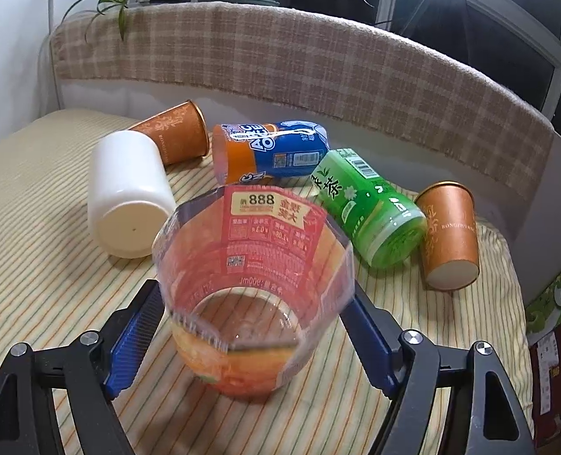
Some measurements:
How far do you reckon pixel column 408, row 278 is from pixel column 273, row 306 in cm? 13.4 cm
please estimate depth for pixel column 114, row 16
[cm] 27.6 cm
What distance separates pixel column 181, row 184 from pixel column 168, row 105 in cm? 20.3 cm
